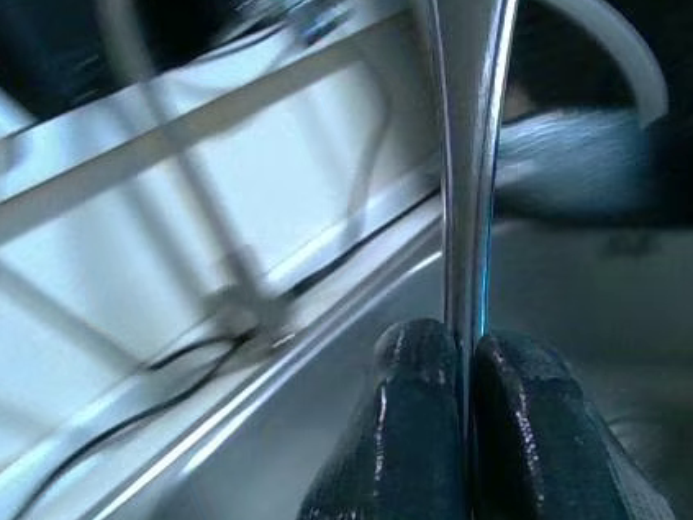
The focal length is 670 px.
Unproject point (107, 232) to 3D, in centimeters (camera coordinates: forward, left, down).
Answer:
(54.0, 18.6, -2.1)

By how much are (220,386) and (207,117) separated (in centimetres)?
22.9

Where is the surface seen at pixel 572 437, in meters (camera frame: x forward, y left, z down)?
(0.065, -0.023, 0.018)

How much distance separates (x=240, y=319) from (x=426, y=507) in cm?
54.6

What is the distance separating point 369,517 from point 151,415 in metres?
0.52

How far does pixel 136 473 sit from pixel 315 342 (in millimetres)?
168

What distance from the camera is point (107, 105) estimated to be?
51.7 cm

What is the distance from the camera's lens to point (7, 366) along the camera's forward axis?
491 millimetres

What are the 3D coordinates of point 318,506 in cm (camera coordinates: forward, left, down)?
(6.5, 0.3, 2.4)

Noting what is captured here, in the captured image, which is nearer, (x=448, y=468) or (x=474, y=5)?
(x=448, y=468)

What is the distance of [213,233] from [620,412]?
1.286ft

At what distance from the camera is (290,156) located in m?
0.66

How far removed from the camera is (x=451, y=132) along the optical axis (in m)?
0.10

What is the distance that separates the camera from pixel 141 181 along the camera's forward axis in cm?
55.8

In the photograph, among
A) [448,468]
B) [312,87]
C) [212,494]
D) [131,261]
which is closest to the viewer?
[448,468]

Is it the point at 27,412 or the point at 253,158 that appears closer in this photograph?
the point at 27,412

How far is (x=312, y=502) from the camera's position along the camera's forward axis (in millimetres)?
67

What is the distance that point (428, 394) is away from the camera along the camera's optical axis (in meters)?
0.07

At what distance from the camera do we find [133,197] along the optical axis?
1.818ft

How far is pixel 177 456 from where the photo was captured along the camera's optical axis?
48.5 cm

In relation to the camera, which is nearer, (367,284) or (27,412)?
(27,412)

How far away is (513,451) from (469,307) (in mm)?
31

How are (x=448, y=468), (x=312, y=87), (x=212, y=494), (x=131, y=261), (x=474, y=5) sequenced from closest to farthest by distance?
1. (x=448, y=468)
2. (x=474, y=5)
3. (x=212, y=494)
4. (x=131, y=261)
5. (x=312, y=87)
